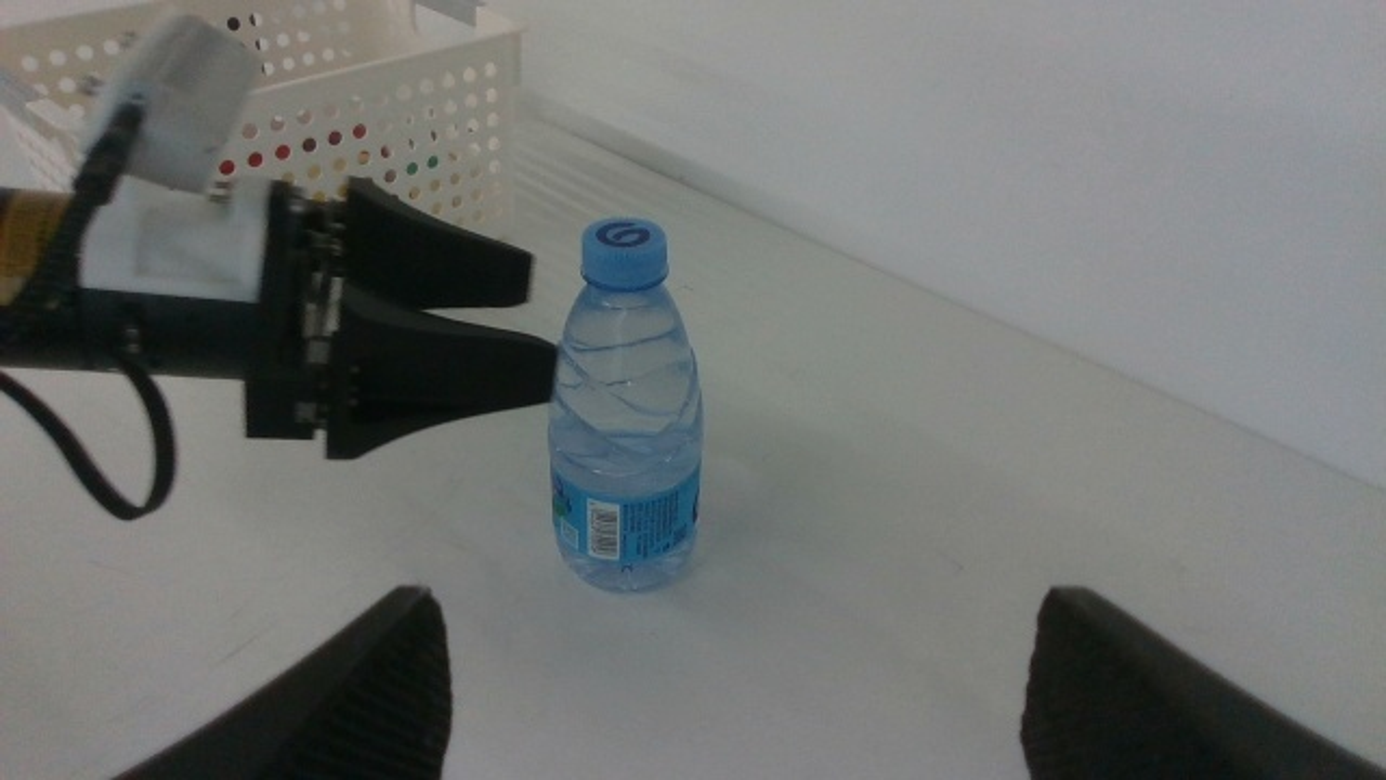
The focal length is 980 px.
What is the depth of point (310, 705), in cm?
8.7
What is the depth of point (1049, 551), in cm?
46.7
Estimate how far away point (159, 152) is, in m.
0.236
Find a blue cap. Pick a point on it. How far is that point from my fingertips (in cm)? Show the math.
Where the fingertips would meet: pixel (738, 659), depth ~ 11.9 cm
Blue cap: pixel (622, 239), depth ~ 34.7 cm
Ahead = object depth - fingertip depth = 34.7 - 11.9 = 22.8 cm
Right of the fingertips ~ -2.7 cm
Down from the fingertips ~ -8.7 cm
Total distance = sqrt(ahead**2 + right**2 + down**2) = sqrt(22.8**2 + (-2.7)**2 + (-8.7)**2) = 24.6 cm
